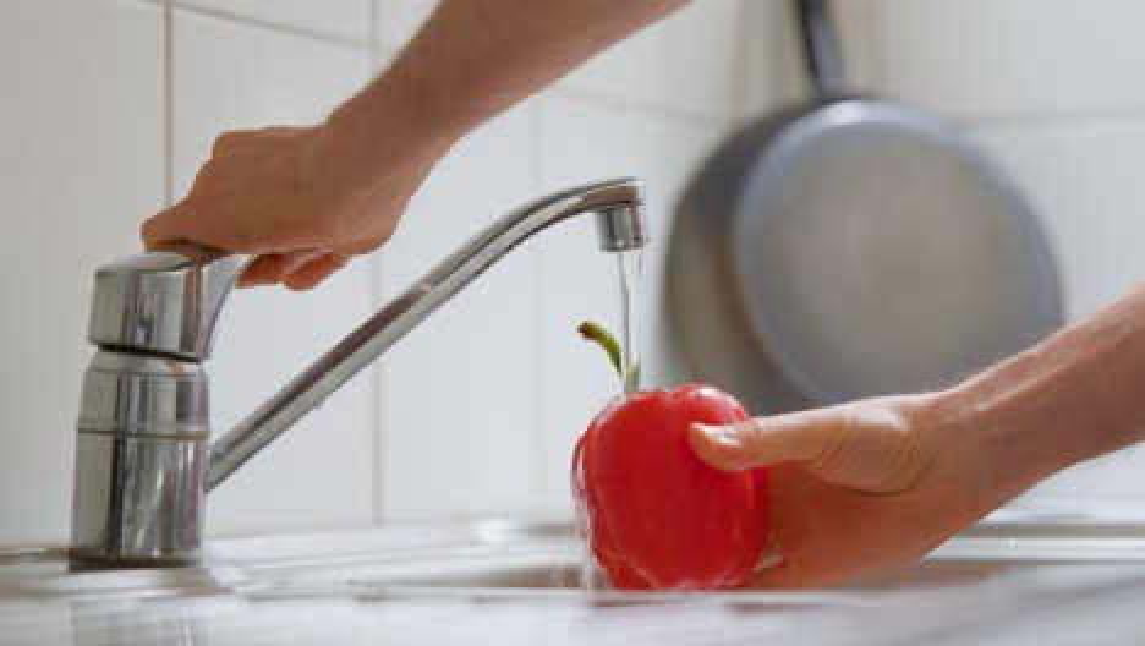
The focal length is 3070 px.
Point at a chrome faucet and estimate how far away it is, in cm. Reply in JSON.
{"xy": [172, 380], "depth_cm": 124.9}
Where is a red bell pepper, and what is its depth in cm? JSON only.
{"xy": [666, 493], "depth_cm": 121.4}
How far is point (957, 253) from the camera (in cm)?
186.5
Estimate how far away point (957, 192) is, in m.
1.868
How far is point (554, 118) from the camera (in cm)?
173.0
